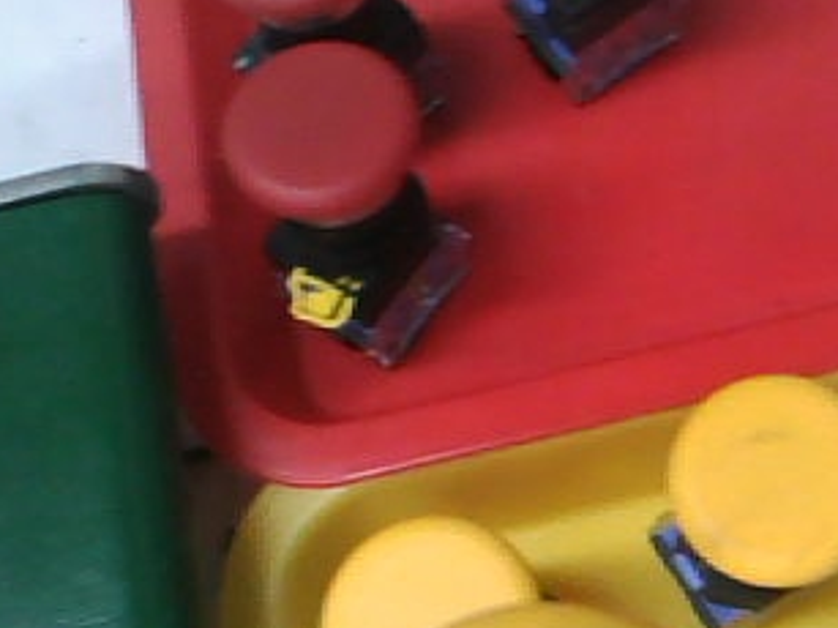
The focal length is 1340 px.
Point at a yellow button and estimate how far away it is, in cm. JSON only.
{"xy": [776, 490], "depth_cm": 23.3}
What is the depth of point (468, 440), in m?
0.29
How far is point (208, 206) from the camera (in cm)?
31.1
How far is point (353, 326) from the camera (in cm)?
30.1
